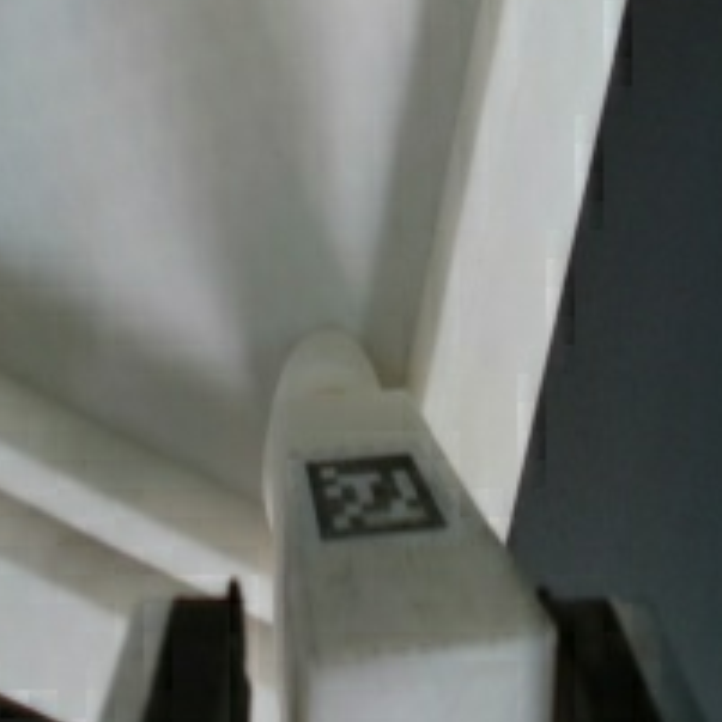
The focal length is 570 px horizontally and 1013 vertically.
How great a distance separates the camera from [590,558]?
0.592 ft

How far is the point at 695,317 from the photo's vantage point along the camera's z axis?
0.569ft

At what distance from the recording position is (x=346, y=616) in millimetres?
64

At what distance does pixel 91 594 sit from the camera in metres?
0.143

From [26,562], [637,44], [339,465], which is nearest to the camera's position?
[339,465]

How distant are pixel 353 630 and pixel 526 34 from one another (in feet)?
0.326

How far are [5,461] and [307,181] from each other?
0.085 meters

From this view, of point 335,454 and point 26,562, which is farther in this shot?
point 26,562

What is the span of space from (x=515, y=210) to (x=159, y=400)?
0.102 metres

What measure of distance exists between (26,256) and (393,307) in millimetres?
102

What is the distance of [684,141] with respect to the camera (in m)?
0.167

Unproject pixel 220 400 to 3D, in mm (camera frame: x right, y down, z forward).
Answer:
(-41, 6, 164)

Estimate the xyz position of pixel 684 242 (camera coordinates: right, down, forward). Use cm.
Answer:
(9.6, -2.0, 17.1)

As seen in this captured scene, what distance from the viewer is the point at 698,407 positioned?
0.581ft

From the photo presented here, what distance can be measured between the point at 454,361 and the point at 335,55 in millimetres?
58

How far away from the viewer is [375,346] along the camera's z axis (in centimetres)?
16.5

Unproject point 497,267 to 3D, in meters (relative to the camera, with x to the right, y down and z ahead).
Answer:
(0.033, -0.013, 0.138)

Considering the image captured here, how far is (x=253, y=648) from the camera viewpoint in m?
0.148

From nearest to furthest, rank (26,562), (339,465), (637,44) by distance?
1. (339,465)
2. (26,562)
3. (637,44)

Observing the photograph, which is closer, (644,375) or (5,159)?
(5,159)

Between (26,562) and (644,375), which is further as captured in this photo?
(644,375)

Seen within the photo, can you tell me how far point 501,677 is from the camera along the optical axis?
63 millimetres

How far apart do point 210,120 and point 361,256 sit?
0.154 ft
